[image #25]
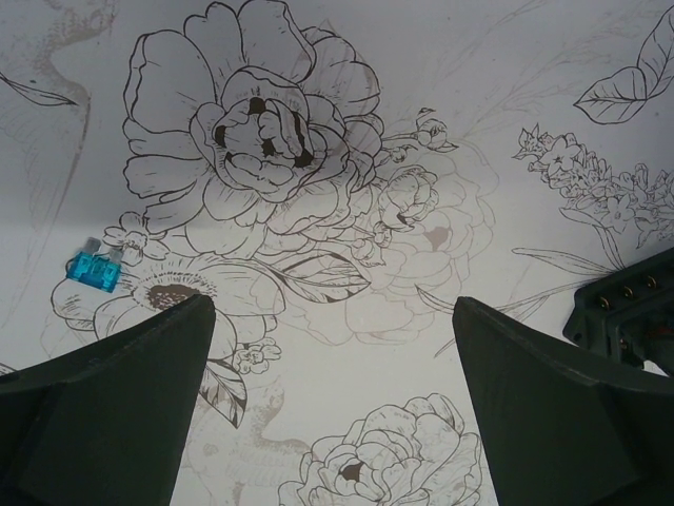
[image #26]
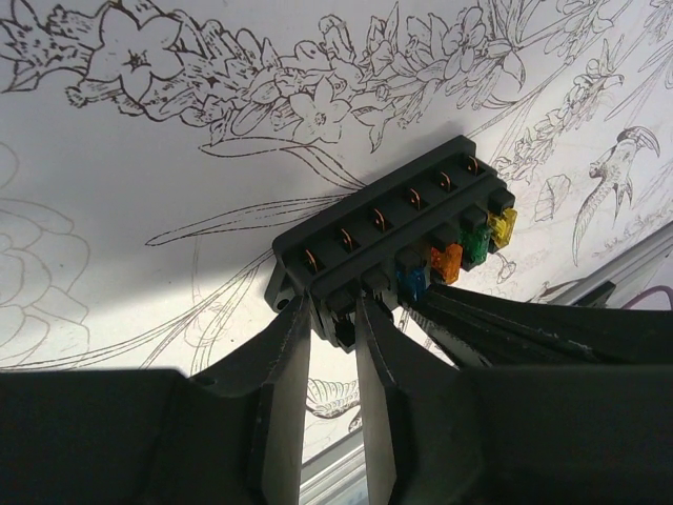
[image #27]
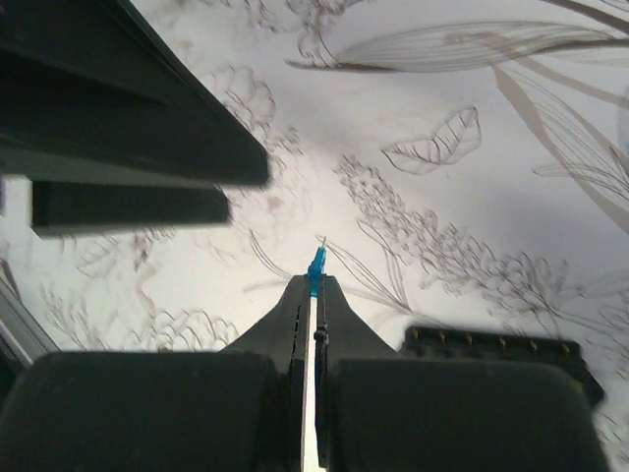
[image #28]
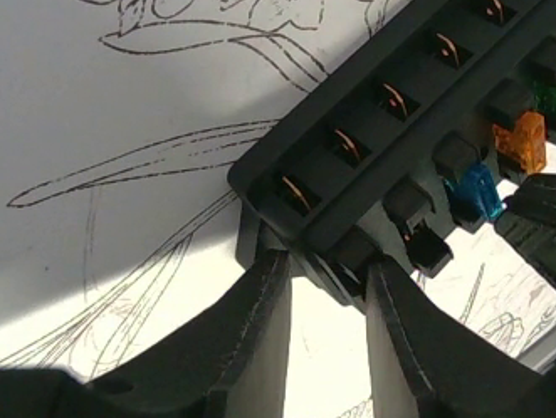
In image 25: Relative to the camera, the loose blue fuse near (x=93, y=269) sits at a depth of 17.5cm.
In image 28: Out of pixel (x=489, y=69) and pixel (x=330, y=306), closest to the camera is pixel (x=489, y=69).
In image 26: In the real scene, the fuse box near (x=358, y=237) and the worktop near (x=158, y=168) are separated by 7.1cm, point to point.
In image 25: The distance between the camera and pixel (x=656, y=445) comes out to 5.7cm.
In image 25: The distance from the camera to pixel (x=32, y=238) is 16.8cm.
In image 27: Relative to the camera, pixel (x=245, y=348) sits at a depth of 7.9cm.
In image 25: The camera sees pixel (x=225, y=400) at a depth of 21.5cm.
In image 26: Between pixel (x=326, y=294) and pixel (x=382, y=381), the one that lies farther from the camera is pixel (x=326, y=294).
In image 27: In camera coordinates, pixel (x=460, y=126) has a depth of 25.5cm.
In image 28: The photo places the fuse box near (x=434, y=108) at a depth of 14.0cm.
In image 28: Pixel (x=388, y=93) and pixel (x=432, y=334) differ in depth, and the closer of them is pixel (x=432, y=334).
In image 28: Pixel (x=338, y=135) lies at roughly 14.1cm from the camera.
